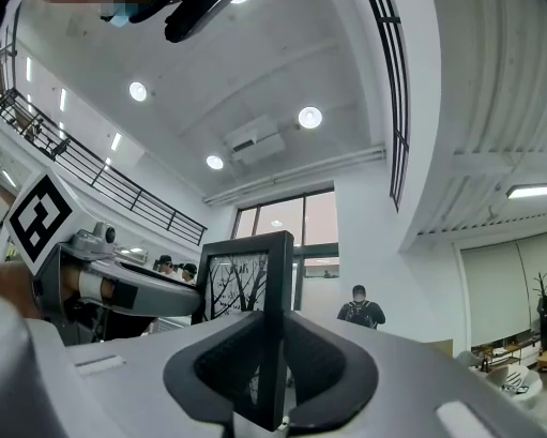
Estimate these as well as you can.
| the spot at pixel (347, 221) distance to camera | 3.51 m |
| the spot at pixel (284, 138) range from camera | 4.04 m |
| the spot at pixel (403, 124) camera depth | 1.70 m |
